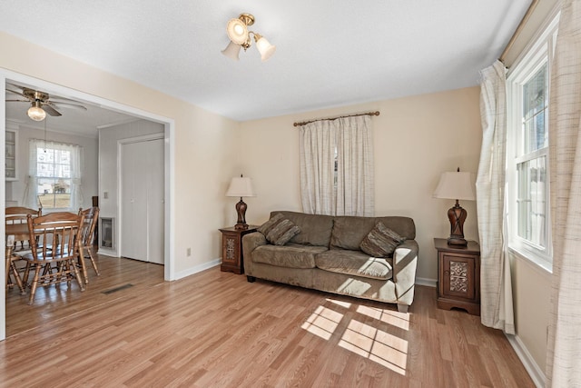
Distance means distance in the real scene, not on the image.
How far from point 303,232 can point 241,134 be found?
2.27m

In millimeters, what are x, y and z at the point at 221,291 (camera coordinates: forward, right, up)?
(3199, -845, -1182)

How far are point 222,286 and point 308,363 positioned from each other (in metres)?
1.79

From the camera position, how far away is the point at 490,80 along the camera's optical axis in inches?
94.4

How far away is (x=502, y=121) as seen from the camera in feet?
7.56

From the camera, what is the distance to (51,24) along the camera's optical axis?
6.68 feet

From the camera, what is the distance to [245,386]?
5.34ft

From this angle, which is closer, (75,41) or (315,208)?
(75,41)

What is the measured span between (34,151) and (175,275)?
4243mm

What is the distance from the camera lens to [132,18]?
1.96 metres

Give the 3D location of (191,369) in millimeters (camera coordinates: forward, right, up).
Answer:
(1789, -677, -1192)

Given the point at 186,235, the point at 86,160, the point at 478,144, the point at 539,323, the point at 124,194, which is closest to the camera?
the point at 539,323

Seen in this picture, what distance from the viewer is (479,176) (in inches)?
96.5

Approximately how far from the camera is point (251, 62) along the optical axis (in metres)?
2.63

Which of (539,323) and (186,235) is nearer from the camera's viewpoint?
(539,323)

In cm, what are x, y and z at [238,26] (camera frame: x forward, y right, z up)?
(189, -38, 120)

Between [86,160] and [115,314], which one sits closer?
[115,314]

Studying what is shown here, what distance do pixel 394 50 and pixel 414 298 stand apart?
264 centimetres

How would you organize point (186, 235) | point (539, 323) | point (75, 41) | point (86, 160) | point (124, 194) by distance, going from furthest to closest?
point (86, 160) > point (124, 194) > point (186, 235) > point (75, 41) > point (539, 323)

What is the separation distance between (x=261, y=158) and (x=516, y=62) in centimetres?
346

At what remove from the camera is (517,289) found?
214 centimetres

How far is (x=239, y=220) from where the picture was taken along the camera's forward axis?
4.19 meters

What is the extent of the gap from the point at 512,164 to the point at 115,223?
5790 mm
